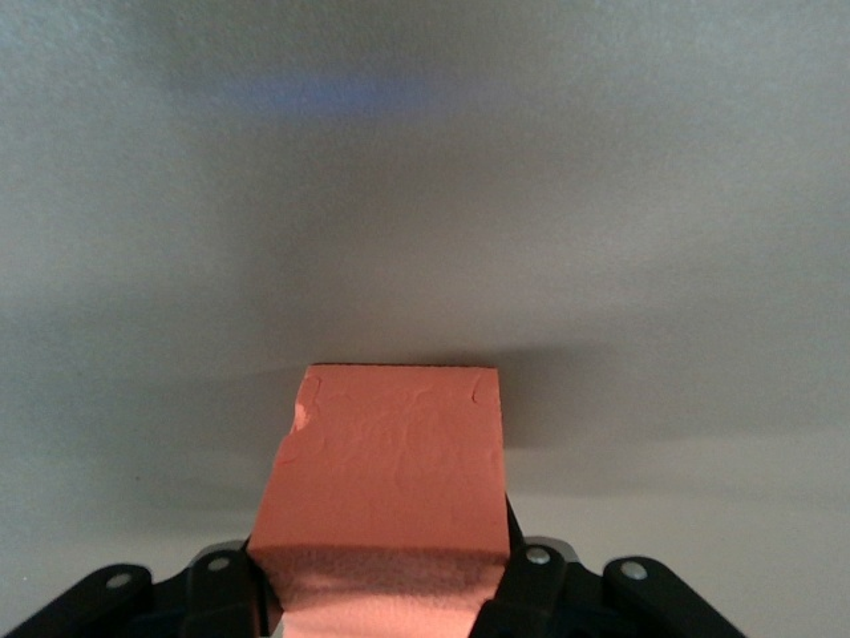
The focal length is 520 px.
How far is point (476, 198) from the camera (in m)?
0.131
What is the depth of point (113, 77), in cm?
12.0
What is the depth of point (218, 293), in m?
0.153
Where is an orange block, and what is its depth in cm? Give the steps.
Location: (379, 538)
Edges: (262, 501), (505, 501)
Size in the image = 505 - 262 = 243 px
Actual size ≈ 5.8 cm
Distance = focal length * actual size / size in the image = 520 * 5.8 / 243 = 12.4 cm
